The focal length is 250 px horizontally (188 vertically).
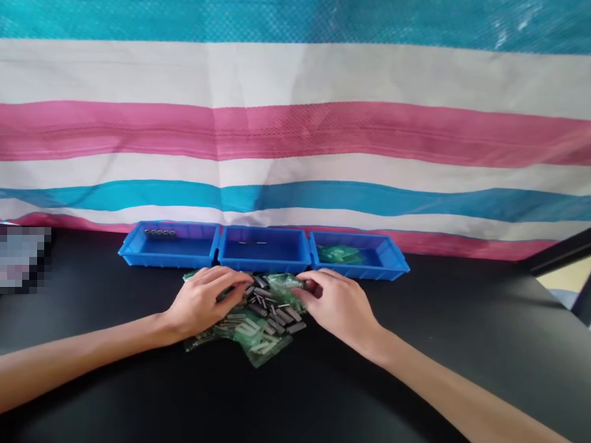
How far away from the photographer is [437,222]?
1.578 ft

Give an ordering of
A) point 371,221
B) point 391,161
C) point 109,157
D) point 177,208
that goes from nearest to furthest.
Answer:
1. point 109,157
2. point 391,161
3. point 177,208
4. point 371,221

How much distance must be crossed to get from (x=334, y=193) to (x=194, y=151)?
221 mm

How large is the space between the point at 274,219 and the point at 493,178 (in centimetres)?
30.1

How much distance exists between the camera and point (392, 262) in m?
0.459

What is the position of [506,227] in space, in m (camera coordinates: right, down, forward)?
(0.346, 0.014, 0.494)

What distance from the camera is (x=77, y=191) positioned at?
281 mm

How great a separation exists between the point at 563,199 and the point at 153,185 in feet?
1.936

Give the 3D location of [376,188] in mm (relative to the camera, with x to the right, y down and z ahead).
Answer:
(113, -63, 390)

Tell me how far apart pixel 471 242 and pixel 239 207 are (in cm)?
43.8

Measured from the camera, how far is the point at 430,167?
1.147 feet

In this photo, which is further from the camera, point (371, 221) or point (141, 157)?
point (371, 221)

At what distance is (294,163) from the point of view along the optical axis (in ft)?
1.029

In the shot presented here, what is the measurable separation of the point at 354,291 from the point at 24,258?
0.545 m

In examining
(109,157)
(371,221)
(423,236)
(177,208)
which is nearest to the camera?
(109,157)

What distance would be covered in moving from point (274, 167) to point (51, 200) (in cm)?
32.0

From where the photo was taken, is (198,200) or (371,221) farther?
(371,221)

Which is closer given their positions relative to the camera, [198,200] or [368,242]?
[198,200]

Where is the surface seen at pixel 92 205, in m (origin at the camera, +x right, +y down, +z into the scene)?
(-0.300, -0.032, 0.316)

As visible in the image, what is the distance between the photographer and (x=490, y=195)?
1.371 feet

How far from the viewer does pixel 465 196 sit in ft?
1.361

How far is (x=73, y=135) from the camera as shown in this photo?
0.212 m

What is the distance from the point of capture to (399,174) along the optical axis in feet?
1.186
